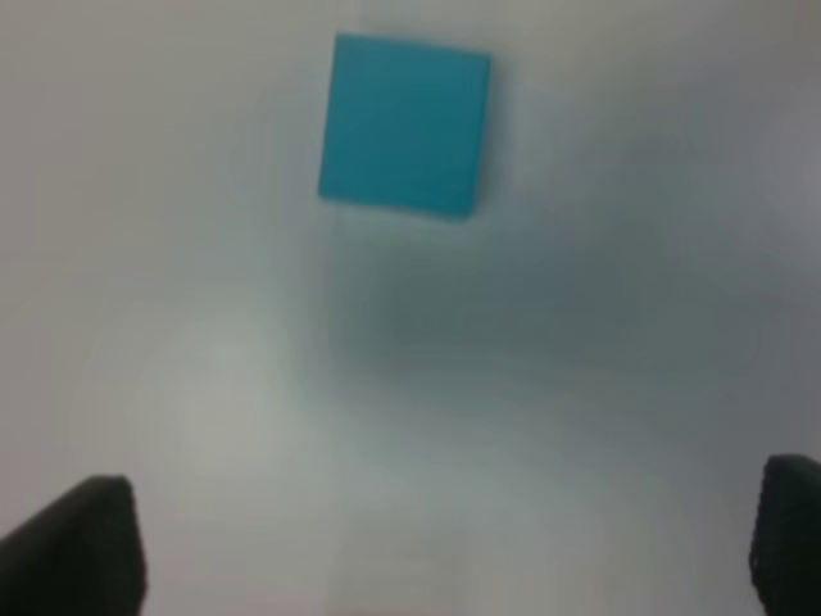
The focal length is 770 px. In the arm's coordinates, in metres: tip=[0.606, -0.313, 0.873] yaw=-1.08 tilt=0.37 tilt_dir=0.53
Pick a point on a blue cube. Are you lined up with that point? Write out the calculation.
Blue cube: at (406, 105)
Where the gripper would land: (427, 403)
Offset right in the image ~ -0.006 m
Offset up in the image ~ 0.080 m
Image right, in the arm's axes = (cos(yaw), sin(yaw)) = (cos(-1.08), sin(-1.08)) = (0.471, -0.882)
Image up, in the arm's axes = (-sin(yaw), cos(yaw)) = (0.882, 0.471)
Move = offset right * image right + offset up * image up = -0.006 * (0.471, -0.882) + 0.080 * (0.882, 0.471) = (0.068, 0.043) m
Target = tip + move = (0.606, -0.313) + (0.068, 0.043) = (0.674, -0.270) m
Distance to move = sqrt(0.068**2 + 0.043**2) = 0.080 m
Lined up (within 0.02 m)? 0.080 >= 0.02, so no
